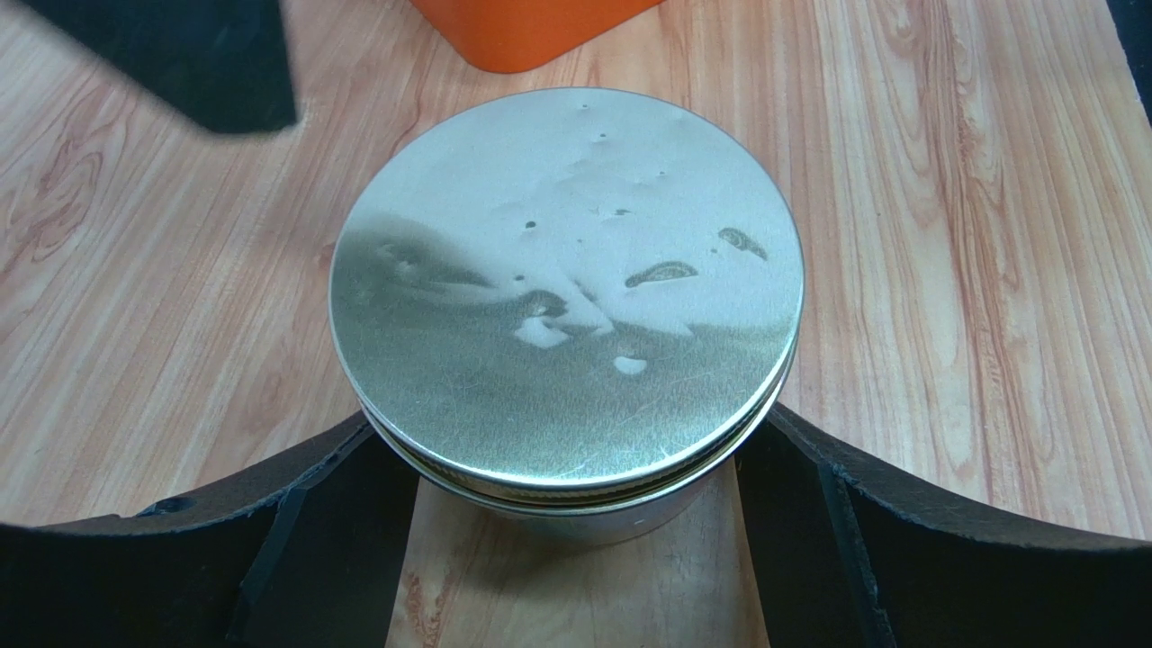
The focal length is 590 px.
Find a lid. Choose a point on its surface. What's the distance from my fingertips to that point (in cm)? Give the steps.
Where the fingertips would meet: pixel (581, 404), depth ≈ 14.9 cm
Lid: pixel (565, 298), depth ≈ 9.5 cm
Ahead = object depth - fingertip depth = 9.5 - 14.9 = -5.4 cm
Right of the fingertips ≈ -0.2 cm
Down from the fingertips ≈ -2.4 cm
Straight-line distance = √(ahead² + right² + down²) = √((-5.4)² + (-0.2)² + (-2.4)²) = 5.9 cm
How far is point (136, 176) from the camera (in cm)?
20.4
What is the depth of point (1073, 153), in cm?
18.9
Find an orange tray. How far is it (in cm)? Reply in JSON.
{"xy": [509, 34], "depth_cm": 20.3}
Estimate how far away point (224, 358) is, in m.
0.171
